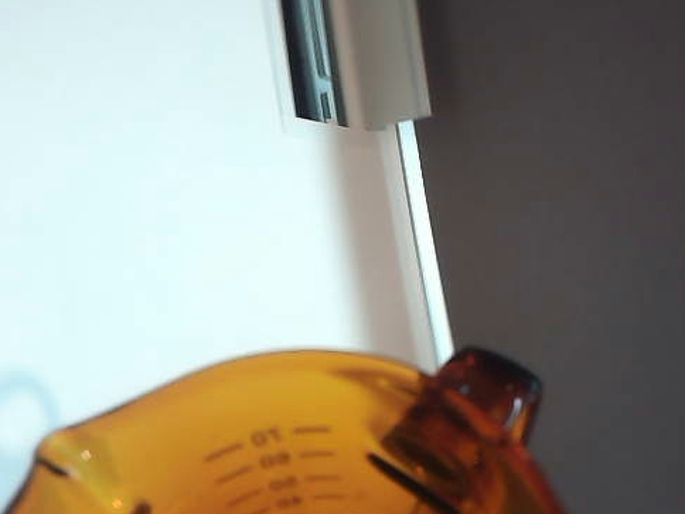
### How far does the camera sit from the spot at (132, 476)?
70 mm

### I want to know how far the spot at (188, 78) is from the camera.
361 mm

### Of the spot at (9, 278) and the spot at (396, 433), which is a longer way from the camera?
the spot at (9, 278)

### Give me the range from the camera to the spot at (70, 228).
292 mm

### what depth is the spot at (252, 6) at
413 mm

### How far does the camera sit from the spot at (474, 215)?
495 mm

